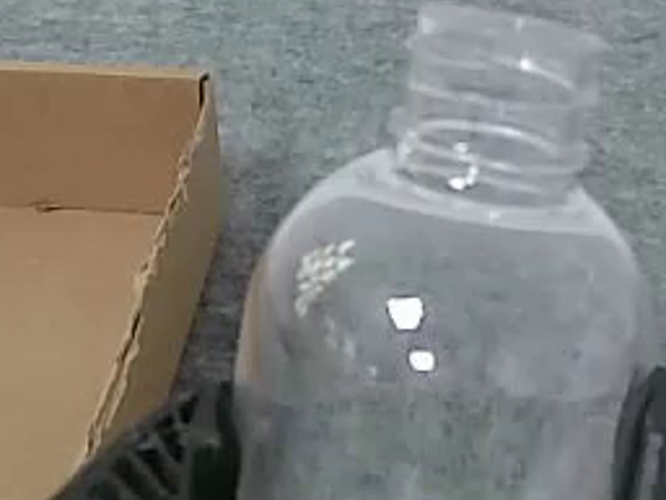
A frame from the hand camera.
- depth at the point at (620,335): 12.3cm
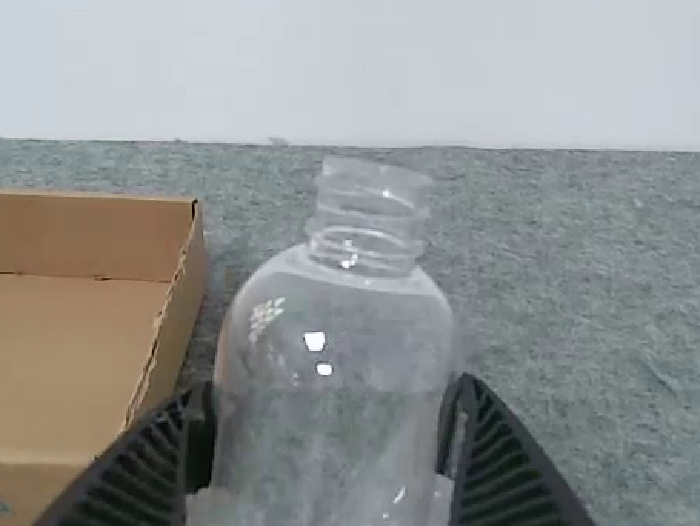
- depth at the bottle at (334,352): 12.4cm
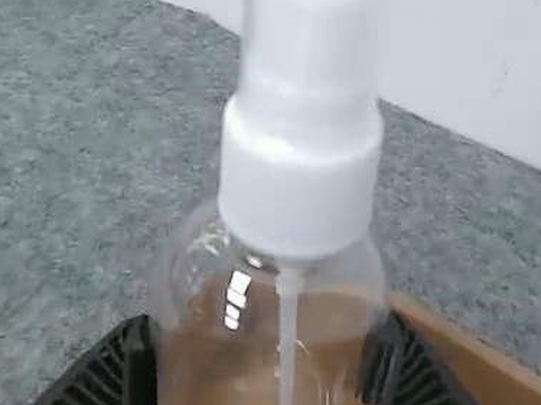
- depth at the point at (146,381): 11.9cm
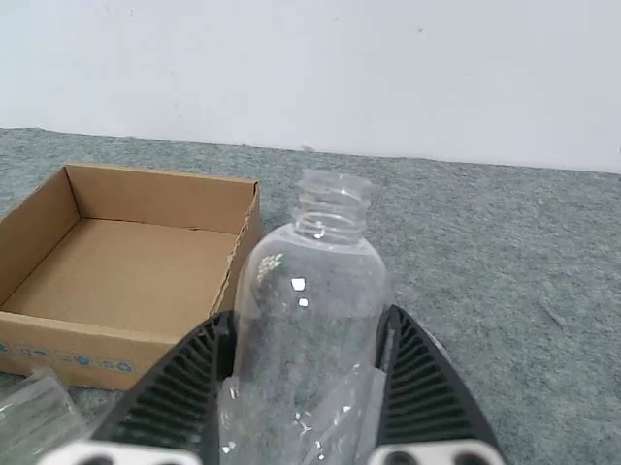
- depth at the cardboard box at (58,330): 22.5cm
